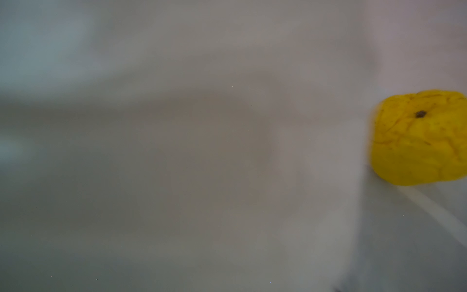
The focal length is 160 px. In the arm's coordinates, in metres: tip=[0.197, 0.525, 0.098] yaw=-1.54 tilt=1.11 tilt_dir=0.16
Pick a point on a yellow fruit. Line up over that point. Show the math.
Yellow fruit: at (419, 137)
Going straight down, the gripper lands at: (254, 248)
Offset right in the picture ≈ 0.140 m
Offset up in the picture ≈ 0.061 m
Picture right, in the arm's axes = (cos(yaw), sin(yaw)) = (cos(-1.54), sin(-1.54)) = (0.031, -1.000)
Picture up, in the arm's axes = (-sin(yaw), cos(yaw)) = (1.000, 0.031)
Move = offset right × picture right + offset up × picture up = 0.140 × (0.031, -1.000) + 0.061 × (1.000, 0.031) = (0.065, -0.138) m
New position = tip + move = (0.197, 0.525) + (0.065, -0.138) = (0.262, 0.387) m
Length of the move = √(0.065² + (-0.138)²) = 0.153 m
Lined up before moving (within 0.02 m)? 0.153 ≥ 0.02, so no
